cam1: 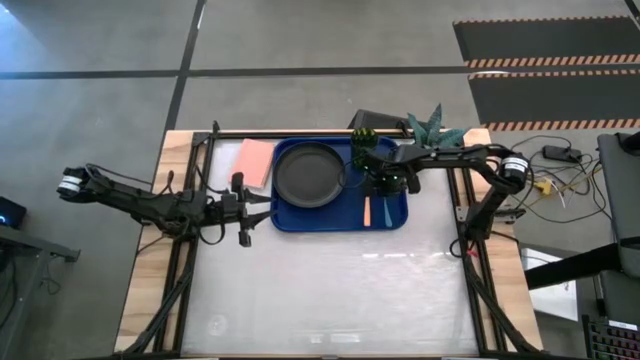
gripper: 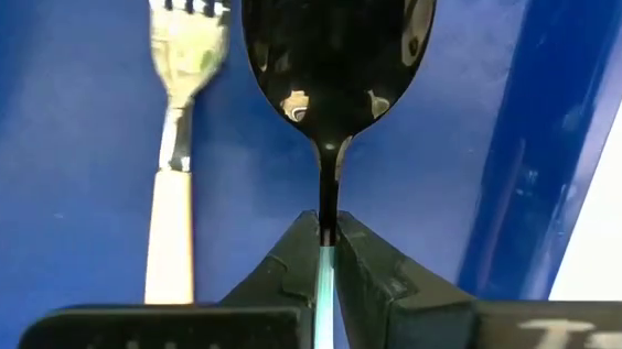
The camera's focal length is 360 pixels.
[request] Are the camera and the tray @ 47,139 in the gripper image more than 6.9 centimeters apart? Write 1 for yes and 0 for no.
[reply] 1
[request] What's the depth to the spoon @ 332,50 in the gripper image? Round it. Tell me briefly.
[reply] About 9 centimeters from the camera.
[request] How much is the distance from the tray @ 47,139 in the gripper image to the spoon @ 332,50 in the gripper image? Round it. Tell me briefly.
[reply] Around 11 centimeters, point to point.
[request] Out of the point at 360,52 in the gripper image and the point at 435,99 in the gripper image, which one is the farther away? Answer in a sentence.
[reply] The point at 435,99 in the gripper image is deeper.
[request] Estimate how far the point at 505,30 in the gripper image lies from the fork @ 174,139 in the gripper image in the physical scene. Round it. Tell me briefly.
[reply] roughly 11 centimeters
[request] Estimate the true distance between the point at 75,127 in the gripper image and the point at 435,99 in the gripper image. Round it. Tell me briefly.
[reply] 13 centimeters
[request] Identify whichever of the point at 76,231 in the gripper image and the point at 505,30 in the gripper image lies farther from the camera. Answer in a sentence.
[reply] It's the point at 76,231 in the gripper image.
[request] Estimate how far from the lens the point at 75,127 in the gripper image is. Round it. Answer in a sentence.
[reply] That's 13 centimeters.
